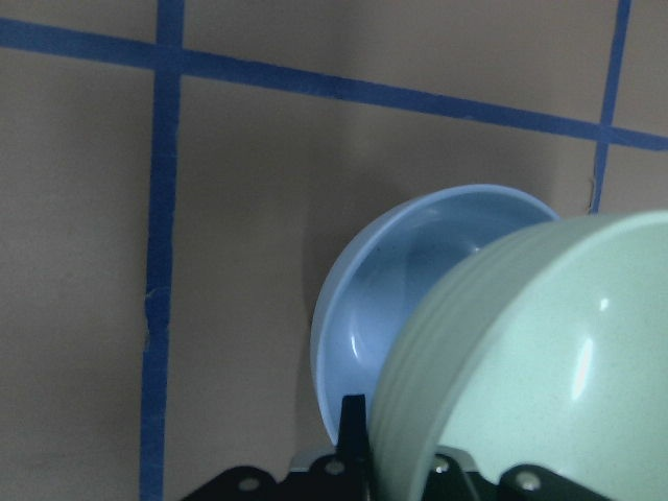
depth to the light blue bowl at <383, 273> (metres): 0.227
